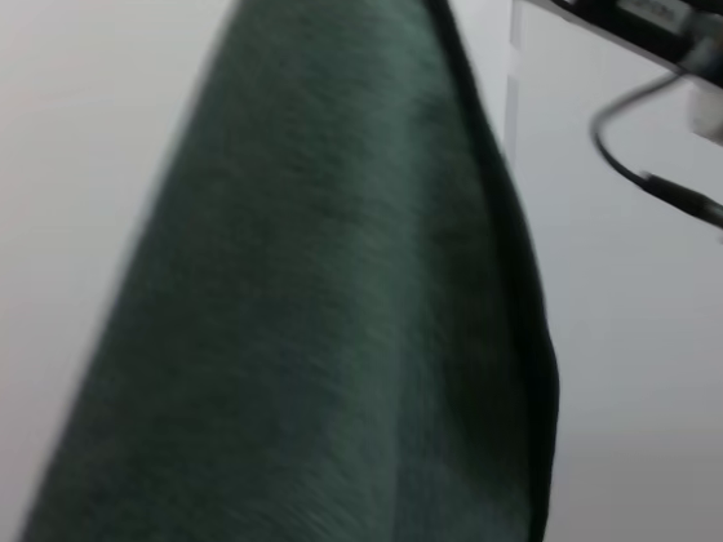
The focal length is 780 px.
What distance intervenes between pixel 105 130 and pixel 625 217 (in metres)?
0.593

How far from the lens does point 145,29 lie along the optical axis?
20.86 inches

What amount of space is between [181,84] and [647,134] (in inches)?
22.38

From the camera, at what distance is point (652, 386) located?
2.640ft

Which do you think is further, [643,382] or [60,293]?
[643,382]

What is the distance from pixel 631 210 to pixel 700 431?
0.249 metres

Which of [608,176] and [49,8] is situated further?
[608,176]

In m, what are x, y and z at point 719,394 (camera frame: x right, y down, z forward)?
(0.347, 0.120, 0.771)

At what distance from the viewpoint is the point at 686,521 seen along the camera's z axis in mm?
751

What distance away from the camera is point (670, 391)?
795mm

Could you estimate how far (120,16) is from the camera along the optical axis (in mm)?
516

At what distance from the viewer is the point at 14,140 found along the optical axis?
0.452 m

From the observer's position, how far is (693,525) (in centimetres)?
74.7

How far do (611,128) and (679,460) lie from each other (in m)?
0.383

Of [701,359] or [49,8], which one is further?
[701,359]

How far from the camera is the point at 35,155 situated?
46.0cm

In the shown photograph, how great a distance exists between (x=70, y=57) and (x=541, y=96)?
0.651 metres

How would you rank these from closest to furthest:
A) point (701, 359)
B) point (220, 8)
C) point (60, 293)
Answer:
point (60, 293)
point (220, 8)
point (701, 359)

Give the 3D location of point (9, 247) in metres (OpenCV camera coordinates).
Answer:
(-0.197, -0.013, 0.443)

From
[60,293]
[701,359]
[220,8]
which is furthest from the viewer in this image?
[701,359]

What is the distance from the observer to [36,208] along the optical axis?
1.499ft

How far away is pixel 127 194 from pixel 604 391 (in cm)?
54.7

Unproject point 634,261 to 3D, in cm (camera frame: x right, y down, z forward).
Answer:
(29.4, -1.0, 85.6)
